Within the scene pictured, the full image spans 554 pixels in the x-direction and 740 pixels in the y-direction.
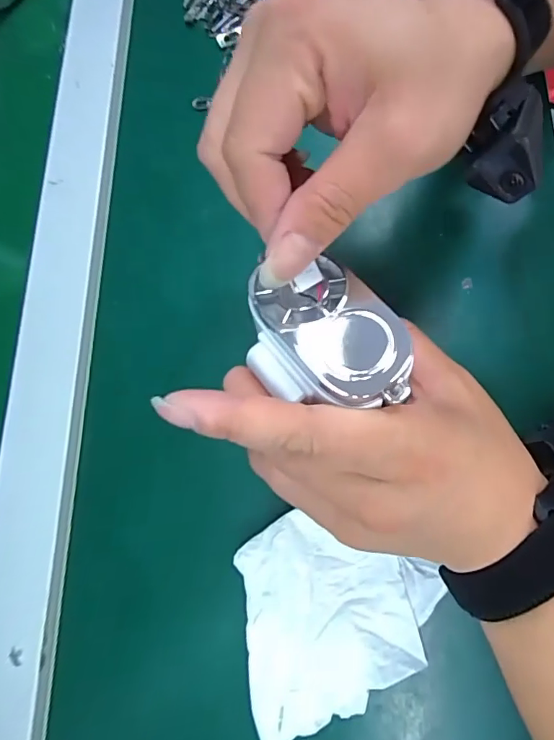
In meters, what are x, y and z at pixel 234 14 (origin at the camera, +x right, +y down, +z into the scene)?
(-0.028, -0.264, 0.316)

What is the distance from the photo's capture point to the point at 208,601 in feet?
1.05

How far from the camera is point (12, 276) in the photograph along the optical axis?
40.5cm

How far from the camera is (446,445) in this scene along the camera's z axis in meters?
0.16

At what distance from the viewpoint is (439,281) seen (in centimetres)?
29.4

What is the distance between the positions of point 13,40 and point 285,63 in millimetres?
385

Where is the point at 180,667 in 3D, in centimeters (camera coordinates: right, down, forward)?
(-4.2, 14.8, 30.7)

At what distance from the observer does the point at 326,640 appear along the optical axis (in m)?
0.26

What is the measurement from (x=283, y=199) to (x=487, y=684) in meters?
0.25

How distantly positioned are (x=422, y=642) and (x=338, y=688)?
0.145 ft

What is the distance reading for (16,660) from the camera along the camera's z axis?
1.000ft

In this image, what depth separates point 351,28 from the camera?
0.12m

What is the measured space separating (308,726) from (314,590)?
55mm

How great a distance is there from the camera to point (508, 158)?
175mm

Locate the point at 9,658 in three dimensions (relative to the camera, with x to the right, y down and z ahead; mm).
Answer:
(-124, 134, 305)

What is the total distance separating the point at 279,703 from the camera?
0.26 m
